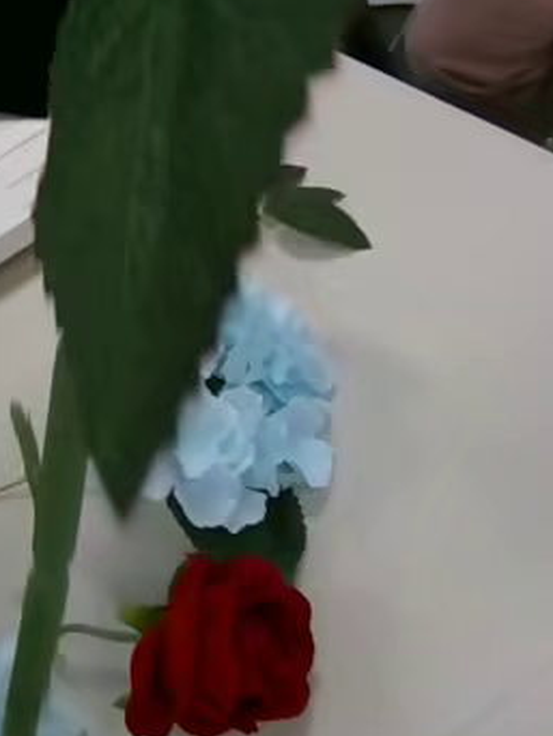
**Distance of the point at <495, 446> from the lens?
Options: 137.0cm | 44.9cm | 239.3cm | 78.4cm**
44.9cm

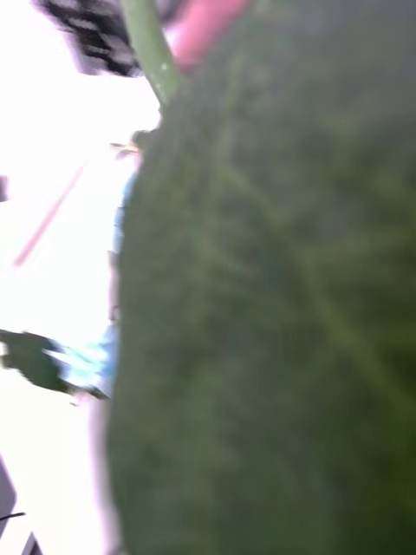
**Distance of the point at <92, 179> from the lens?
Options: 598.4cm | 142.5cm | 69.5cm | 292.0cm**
69.5cm

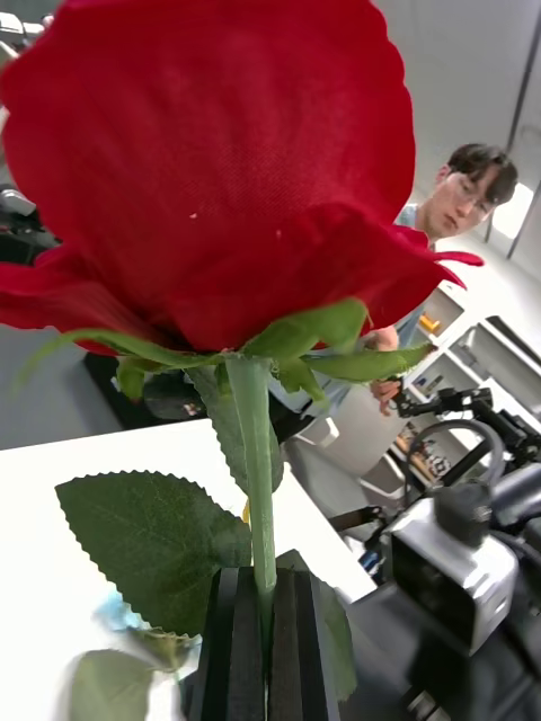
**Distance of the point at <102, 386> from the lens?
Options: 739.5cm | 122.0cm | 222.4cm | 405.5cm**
222.4cm

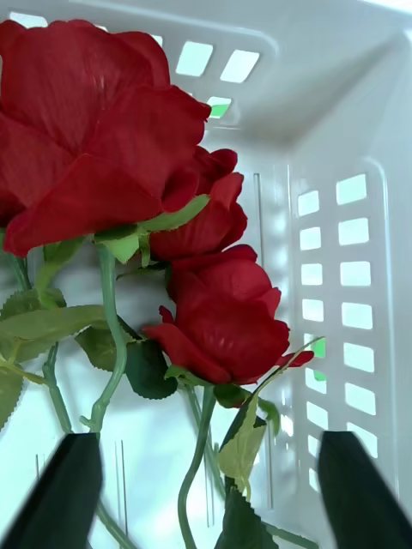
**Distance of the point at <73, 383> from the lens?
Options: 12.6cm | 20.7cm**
20.7cm

